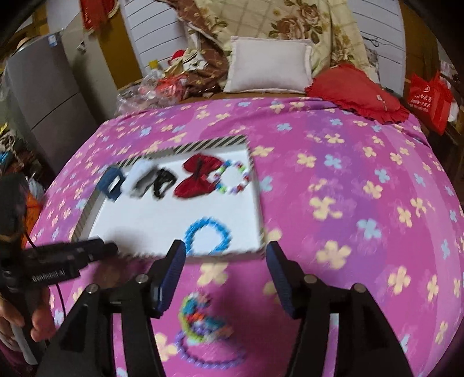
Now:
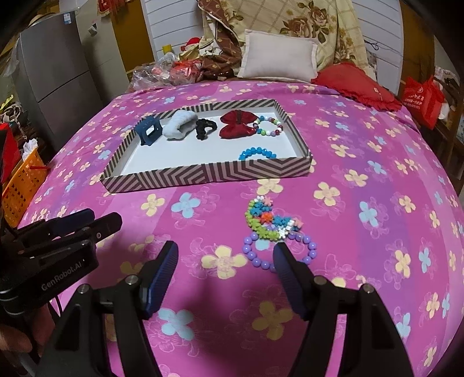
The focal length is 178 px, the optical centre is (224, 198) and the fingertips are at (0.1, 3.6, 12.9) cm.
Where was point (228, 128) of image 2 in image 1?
[184, 186]
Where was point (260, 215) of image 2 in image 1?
[191, 314]
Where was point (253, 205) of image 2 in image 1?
[186, 303]
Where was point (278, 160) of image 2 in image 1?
[215, 257]
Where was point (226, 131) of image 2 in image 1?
[181, 190]
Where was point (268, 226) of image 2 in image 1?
[199, 325]
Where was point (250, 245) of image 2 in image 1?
[180, 340]
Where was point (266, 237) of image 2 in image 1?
[192, 338]
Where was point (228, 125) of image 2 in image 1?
[186, 179]
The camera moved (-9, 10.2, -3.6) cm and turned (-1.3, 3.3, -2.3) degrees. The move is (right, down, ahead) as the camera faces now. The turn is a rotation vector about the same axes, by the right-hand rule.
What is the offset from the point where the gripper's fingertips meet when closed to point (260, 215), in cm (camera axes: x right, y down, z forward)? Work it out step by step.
Same point in image 1: (191, 314)
Lens distortion: too large to triangulate
Estimated depth ~ 19.8 cm
Right of the camera = (x - centre x) * depth / focal length = (260 - 224) * 19.8 / 178 = 4.0 cm
Down from the camera = (y - centre y) * depth / focal length = (215 - 198) * 19.8 / 178 = 1.9 cm
From the fingertips = (right, down, depth) - fingertips = (4.0, 1.9, 19.8) - (0.1, 3.6, 12.9) = (3.9, -1.7, 6.9) cm
Between the fingers? no
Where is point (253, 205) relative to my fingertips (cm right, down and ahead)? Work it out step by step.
Same point in image 1: (186, 303)
Lens distortion: too large to triangulate
Estimated depth ~ 20.5 cm
Right of the camera = (x - centre x) * depth / focal length = (253 - 224) * 20.5 / 178 = 3.3 cm
Down from the camera = (y - centre y) * depth / focal length = (205 - 198) * 20.5 / 178 = 0.8 cm
From the fingertips = (right, down, depth) - fingertips = (3.3, 0.8, 20.5) - (0.1, 3.6, 12.9) = (3.2, -2.8, 7.6) cm
Between the fingers? no
